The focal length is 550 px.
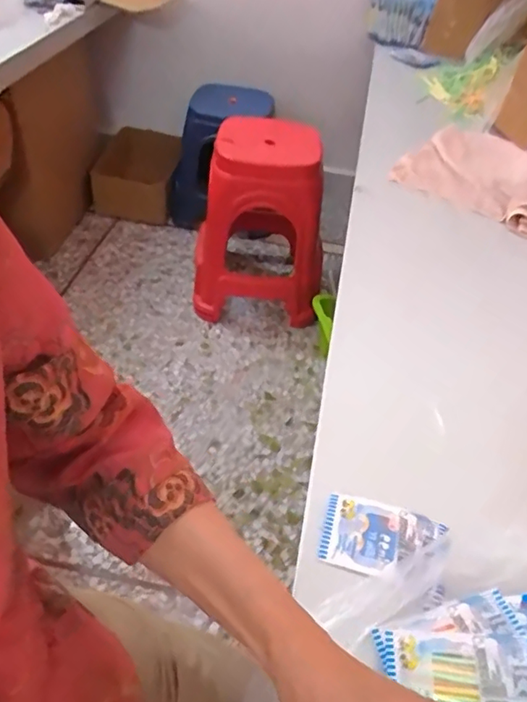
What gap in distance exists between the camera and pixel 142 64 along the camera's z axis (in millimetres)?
1748

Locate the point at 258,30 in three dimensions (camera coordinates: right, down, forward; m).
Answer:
(-0.016, -0.930, 1.584)

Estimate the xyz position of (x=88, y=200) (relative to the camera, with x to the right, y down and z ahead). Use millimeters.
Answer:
(-583, -501, 1822)

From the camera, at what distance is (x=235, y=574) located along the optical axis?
1.047ft

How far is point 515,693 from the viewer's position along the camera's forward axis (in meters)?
0.363

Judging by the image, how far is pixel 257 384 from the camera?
1404 mm

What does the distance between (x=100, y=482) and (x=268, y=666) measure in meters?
0.155

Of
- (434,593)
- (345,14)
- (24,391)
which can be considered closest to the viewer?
(24,391)

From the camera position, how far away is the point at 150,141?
1.803m

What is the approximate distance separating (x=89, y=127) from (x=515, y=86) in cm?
137.8

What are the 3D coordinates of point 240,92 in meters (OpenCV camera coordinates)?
(-0.068, -0.769, 1.624)

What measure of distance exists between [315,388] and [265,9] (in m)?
1.084

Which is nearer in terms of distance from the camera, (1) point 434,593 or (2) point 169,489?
(2) point 169,489

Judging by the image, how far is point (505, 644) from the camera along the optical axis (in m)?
0.382

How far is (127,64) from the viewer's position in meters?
1.763

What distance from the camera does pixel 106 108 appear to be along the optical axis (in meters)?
1.804

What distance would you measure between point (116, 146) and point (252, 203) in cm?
75.4

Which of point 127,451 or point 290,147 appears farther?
point 290,147

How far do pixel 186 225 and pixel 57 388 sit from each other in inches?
62.14

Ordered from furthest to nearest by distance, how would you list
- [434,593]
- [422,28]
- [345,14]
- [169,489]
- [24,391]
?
[345,14] > [422,28] > [434,593] > [169,489] > [24,391]

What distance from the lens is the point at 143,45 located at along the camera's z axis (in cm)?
173.1

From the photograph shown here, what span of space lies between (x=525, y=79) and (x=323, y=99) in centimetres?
65.7

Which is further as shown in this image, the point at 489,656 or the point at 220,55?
the point at 220,55
